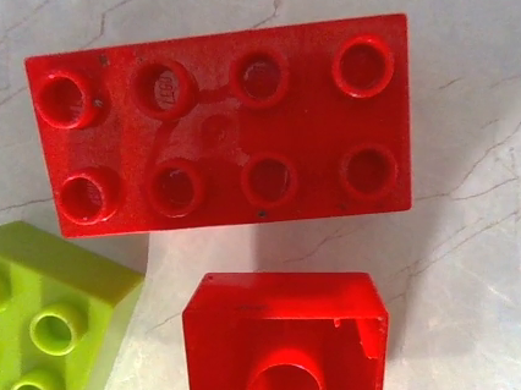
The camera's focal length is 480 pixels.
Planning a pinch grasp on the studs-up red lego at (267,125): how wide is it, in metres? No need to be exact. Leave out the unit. 0.03
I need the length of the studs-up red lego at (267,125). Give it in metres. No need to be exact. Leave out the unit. 0.06
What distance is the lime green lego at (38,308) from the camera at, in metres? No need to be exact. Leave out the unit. 0.09
